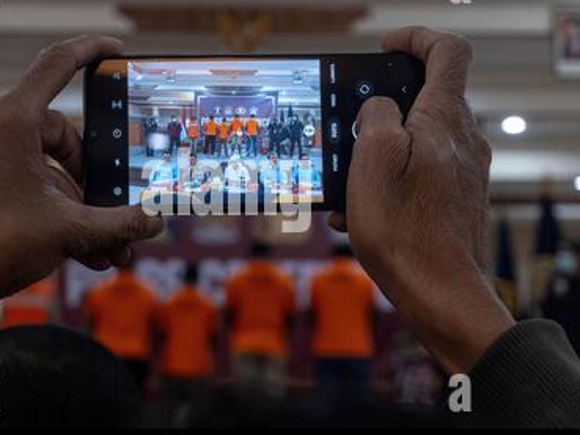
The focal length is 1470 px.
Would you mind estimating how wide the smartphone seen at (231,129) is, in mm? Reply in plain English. The width across the smartphone seen at (231,129) works out to 75 millimeters.
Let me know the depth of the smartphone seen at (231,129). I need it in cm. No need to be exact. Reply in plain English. The smartphone seen at (231,129) appears at a camera distance of 71 centimeters.
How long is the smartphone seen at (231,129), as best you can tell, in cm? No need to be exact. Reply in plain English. At its longest, the smartphone seen at (231,129) measures roughly 16 centimeters.
